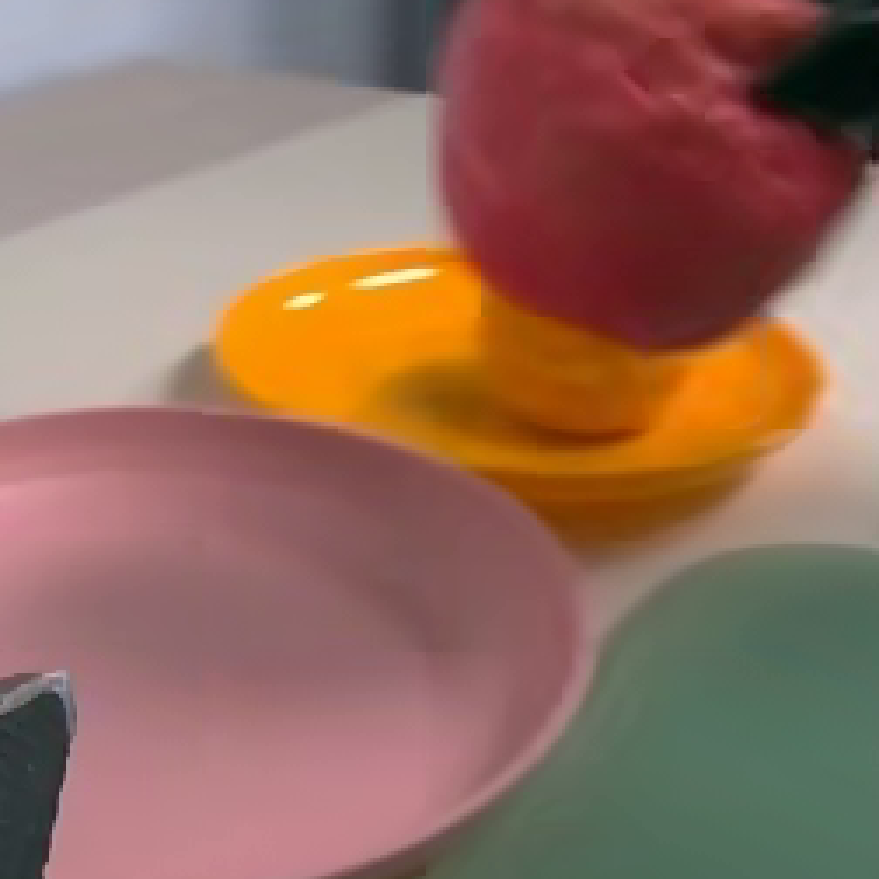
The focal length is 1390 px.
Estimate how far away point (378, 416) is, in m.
0.431
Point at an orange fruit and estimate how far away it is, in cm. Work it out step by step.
Location: (573, 381)
Endpoints: (477, 348), (660, 407)
Span in pixels = sqrt((660 - 477)^2 + (407 - 348)^2) = 192 px
Real span ≈ 5.9 cm
Depth = focal length * real span / span in pixels = 1390 * 5.9 / 192 = 42.7 cm
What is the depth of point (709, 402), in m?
0.451
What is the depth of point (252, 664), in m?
0.311
